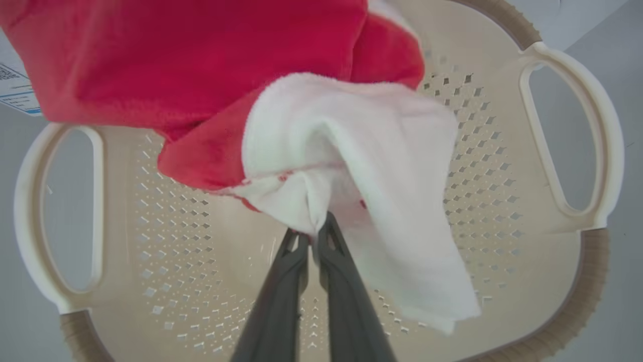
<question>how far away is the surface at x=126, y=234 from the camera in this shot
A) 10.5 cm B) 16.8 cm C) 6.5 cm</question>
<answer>B</answer>
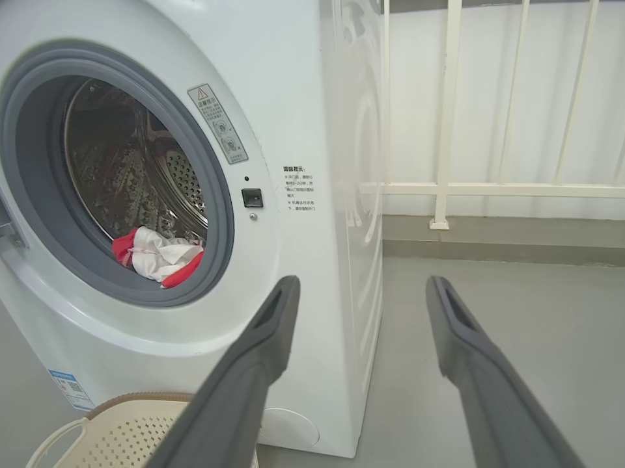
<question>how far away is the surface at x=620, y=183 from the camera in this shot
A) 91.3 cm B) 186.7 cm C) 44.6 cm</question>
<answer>A</answer>
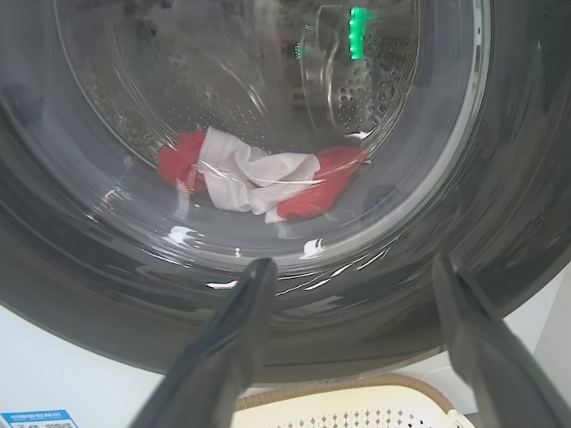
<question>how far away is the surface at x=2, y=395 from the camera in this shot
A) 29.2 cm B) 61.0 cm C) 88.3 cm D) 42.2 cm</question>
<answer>D</answer>
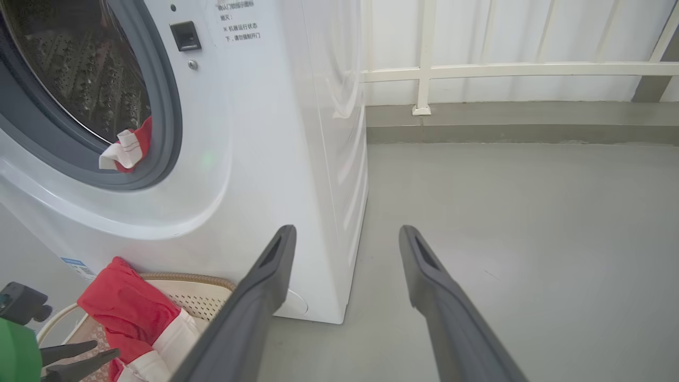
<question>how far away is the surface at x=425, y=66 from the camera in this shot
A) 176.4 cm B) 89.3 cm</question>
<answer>B</answer>
